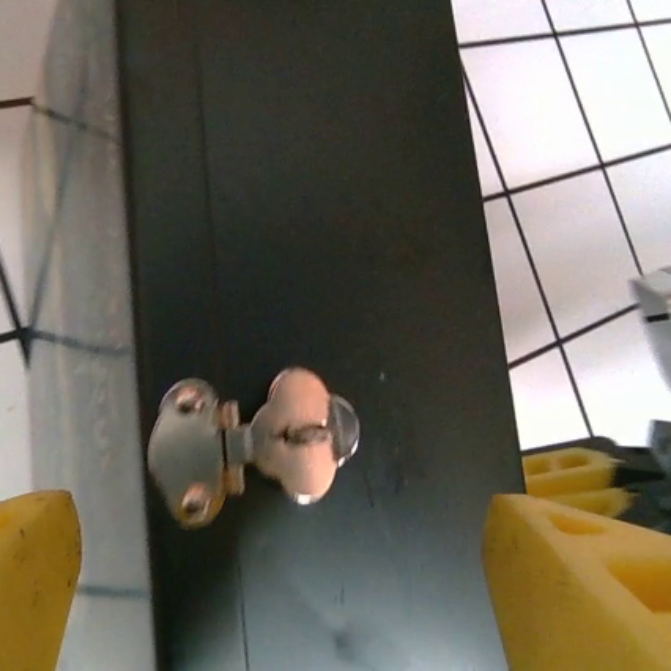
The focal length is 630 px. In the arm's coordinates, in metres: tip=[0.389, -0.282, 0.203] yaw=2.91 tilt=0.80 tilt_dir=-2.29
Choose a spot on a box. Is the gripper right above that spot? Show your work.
Box: pixel (307, 199)
Where the gripper would land: (245, 514)
Offset right in the image ≈ 0.012 m
Offset up in the image ≈ 0.058 m
Image right, in the arm's axes = (cos(yaw), sin(yaw)) = (cos(2.91), sin(2.91)) = (-0.973, 0.230)
Image up, in the arm's axes = (-sin(yaw), cos(yaw)) = (-0.230, -0.973)
Move = offset right · image right + offset up · image up = 0.012 · (-0.973, 0.230) + 0.058 · (-0.230, -0.973) = (-0.025, -0.054) m
Target = tip + move = (0.389, -0.282) + (-0.025, -0.054) = (0.364, -0.336) m
Distance to move = √((-0.025)² + (-0.054)²) = 0.060 m
Lined up (within 0.02 m)? 0.060 ≥ 0.02, so no
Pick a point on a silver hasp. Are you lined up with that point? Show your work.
Silver hasp: pixel (252, 443)
Where the gripper would land: (245, 514)
Offset right in the image ≈ -0.001 m
Offset up in the image ≈ 0.011 m
Image right, in the arm's axes = (cos(yaw), sin(yaw)) = (cos(2.91), sin(2.91)) = (-0.973, 0.230)
Image up, in the arm's axes = (-sin(yaw), cos(yaw)) = (-0.230, -0.973)
Move = offset right · image right + offset up · image up = -0.001 · (-0.973, 0.230) + 0.011 · (-0.230, -0.973) = (-0.002, -0.011) m
Target = tip + move = (0.389, -0.282) + (-0.002, -0.011) = (0.387, -0.293) m
Distance to move = √((-0.002)² + (-0.011)²) = 0.011 m
Lined up (within 0.02 m)? 0.011 < 0.02, so yes
